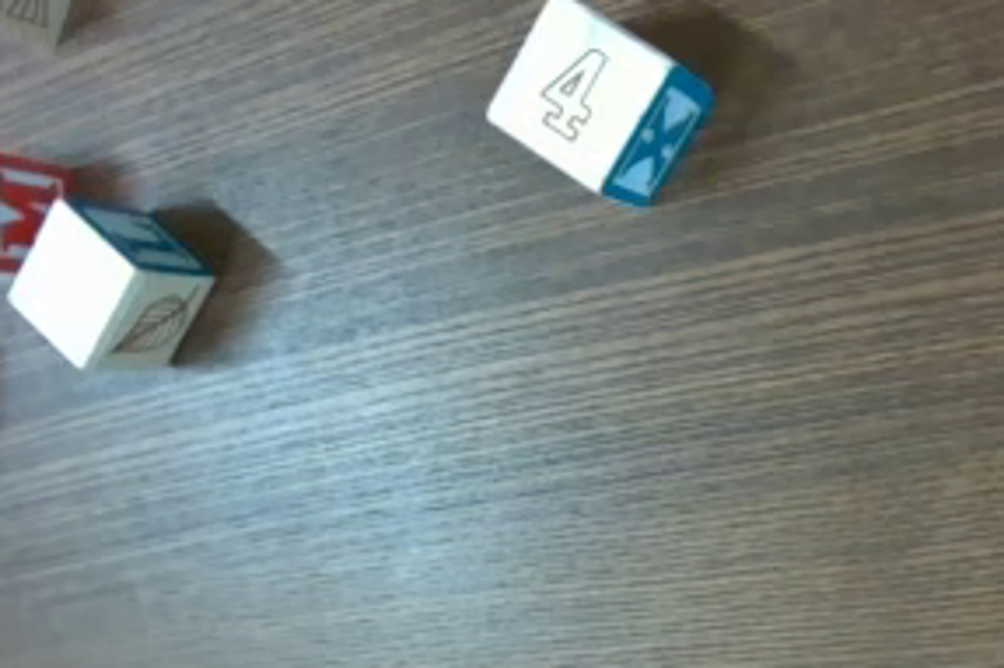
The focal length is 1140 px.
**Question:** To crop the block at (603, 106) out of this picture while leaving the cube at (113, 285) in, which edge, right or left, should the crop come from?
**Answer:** Right.

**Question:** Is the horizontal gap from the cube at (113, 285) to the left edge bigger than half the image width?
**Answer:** No.

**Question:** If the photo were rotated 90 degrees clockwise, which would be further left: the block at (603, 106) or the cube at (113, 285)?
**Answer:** The cube.

